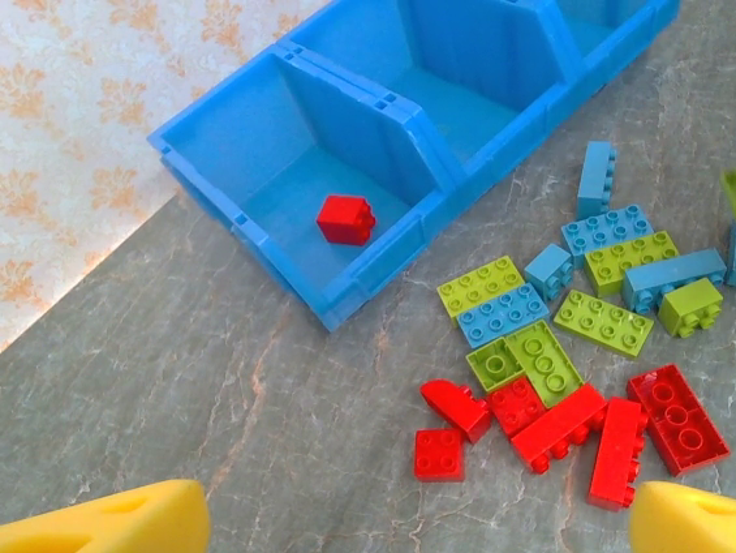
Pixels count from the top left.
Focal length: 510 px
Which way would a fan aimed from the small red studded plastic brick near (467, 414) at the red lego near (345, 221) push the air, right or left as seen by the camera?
Left.
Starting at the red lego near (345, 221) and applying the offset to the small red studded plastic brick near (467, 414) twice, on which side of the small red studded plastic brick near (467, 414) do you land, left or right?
Right.
